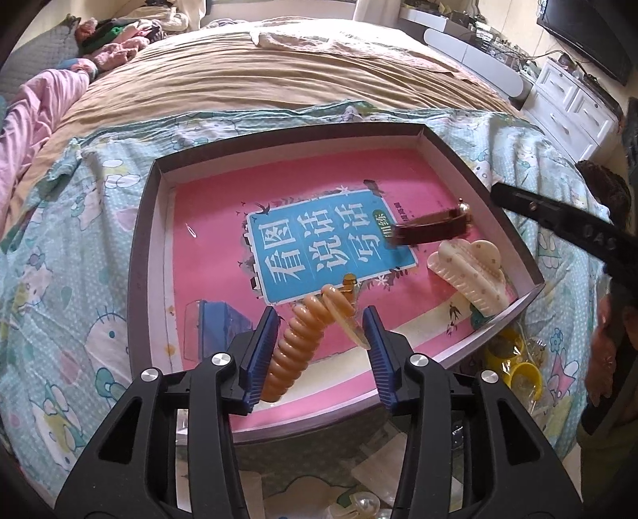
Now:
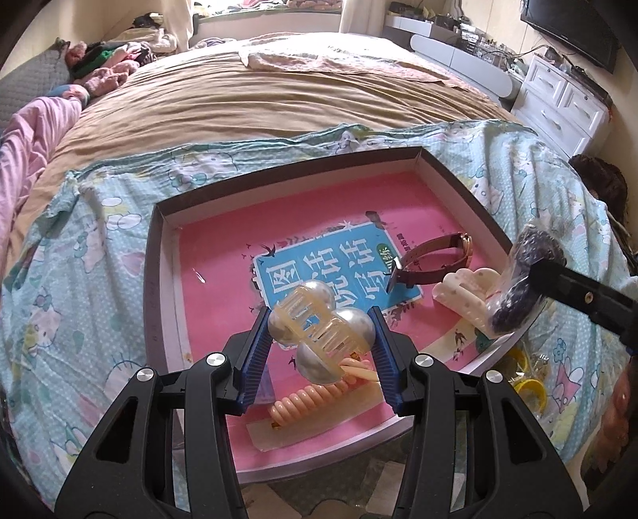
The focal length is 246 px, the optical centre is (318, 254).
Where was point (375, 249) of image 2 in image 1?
[371, 214]
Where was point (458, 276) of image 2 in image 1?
[454, 245]
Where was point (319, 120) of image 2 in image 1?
[324, 96]
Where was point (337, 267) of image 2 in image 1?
[331, 227]
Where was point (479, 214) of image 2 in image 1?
[478, 192]
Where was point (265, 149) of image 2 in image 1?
[268, 118]
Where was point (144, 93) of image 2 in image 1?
[152, 67]
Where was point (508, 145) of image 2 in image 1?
[513, 137]
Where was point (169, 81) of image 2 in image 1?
[178, 56]
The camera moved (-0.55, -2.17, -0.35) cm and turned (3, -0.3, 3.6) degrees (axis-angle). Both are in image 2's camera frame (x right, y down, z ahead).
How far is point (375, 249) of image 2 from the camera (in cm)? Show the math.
Match in image 1: (371, 214)
Lens distortion: small
Without the rotation = (371, 214) rotated by (-3, 0.3, -3.6) degrees = (370, 224)
Disparity in y = 224 − 249 = -25 px
Pixels from centre = 224 − 254 = -30 px
Depth = (focal length × move down − pixels from centre × move ahead) / disparity = (246 × (-2.17) − (-30) × (-0.35)) / (-25) = (-533.82 − 10.5) / (-25) = -544.32 / (-25) = 21.8 cm
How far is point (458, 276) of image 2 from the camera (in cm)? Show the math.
Match in image 1: (454, 245)
Lens distortion: too large to triangulate
Depth ≈ 17.0 cm
